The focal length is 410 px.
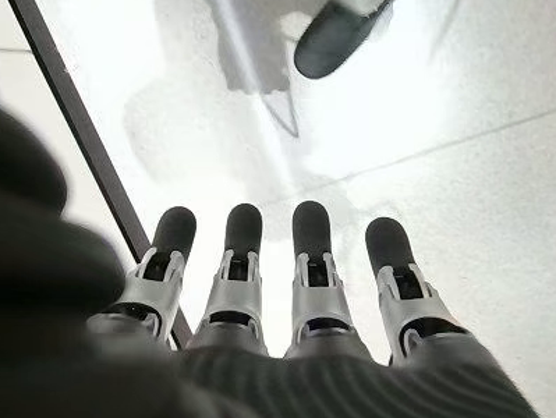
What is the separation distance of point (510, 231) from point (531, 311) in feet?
0.403

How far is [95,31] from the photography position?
0.574 meters

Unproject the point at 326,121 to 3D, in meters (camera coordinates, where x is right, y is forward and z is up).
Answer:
(0.065, 0.571, 0.118)

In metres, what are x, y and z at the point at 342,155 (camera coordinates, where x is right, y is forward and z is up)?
(0.087, 0.580, 0.074)

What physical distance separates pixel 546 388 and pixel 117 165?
28.16 inches

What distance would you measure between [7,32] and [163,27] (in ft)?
0.629

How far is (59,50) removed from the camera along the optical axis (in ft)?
1.889

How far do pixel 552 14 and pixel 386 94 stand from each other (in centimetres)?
19.2

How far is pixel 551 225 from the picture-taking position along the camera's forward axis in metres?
0.568

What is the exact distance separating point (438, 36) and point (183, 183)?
1.264 feet

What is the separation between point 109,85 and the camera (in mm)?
590

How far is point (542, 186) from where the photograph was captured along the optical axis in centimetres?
55.6

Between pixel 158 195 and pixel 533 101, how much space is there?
0.509m

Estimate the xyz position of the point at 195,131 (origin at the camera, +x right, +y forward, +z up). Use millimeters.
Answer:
(-120, 598, 113)

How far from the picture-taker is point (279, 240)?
63.0cm

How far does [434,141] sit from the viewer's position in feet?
1.833

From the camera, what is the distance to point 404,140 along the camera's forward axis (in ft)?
1.849

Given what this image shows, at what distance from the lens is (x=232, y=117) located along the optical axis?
1.930ft
